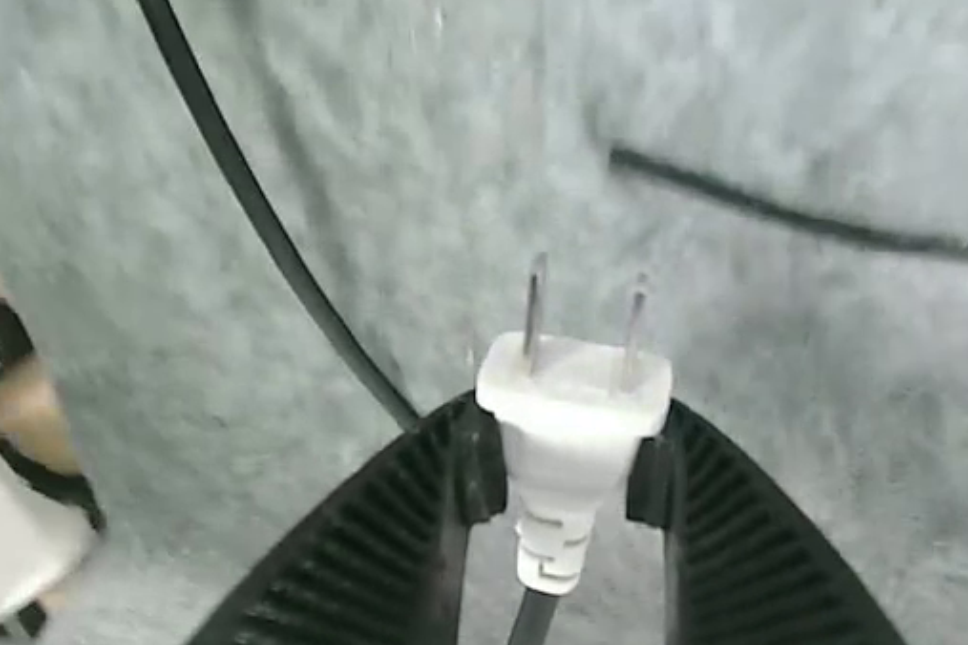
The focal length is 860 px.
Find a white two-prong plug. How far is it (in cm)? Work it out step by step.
Pixel: (577, 405)
Opposite edges: (477, 378), (633, 459)
Apparent size = sqrt((633 - 477)^2 + (459 - 378)^2) = 176 px
Real size: about 2.3 cm
Depth = focal length * real size / apparent size = 860 * 2.3 / 176 = 11.2 cm
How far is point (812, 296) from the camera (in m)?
0.16
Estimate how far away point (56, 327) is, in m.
0.20
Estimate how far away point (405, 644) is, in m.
0.09
